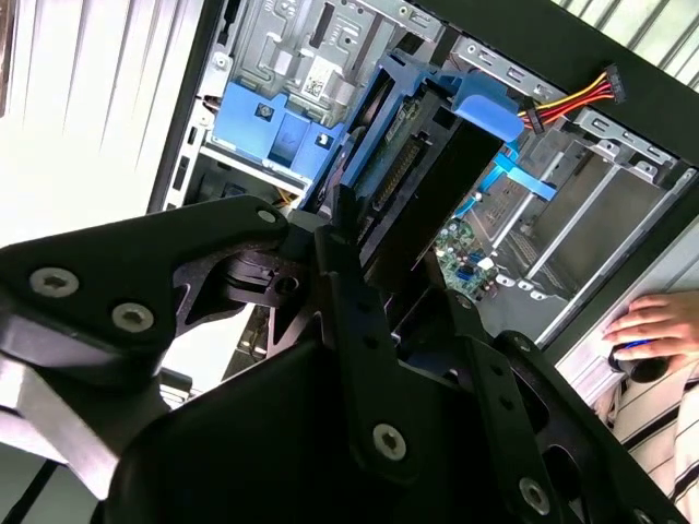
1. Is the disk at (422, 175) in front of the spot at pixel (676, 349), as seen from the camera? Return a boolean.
True
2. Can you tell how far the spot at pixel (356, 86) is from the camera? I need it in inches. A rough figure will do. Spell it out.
Eleven inches.
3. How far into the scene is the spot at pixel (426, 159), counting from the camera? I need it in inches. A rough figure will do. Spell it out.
Five inches.
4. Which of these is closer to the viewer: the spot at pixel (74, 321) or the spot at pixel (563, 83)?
The spot at pixel (74, 321).
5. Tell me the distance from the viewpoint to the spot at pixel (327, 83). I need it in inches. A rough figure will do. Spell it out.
Eleven inches.
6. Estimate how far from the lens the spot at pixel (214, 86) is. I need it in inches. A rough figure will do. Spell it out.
Eleven inches.
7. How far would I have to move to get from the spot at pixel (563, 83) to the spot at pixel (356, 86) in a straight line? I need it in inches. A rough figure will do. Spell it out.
Five inches.
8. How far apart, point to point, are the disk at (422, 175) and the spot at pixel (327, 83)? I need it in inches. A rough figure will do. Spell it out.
Seven inches.
